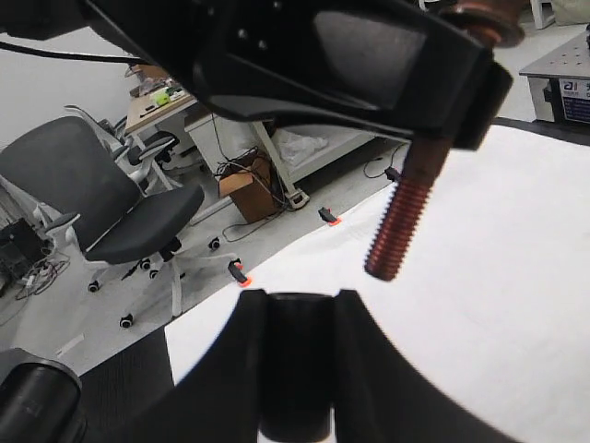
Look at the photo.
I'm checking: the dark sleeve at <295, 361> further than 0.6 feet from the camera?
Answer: No.
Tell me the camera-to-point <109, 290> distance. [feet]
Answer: 8.3
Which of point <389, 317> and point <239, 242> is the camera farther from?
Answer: point <239, 242>
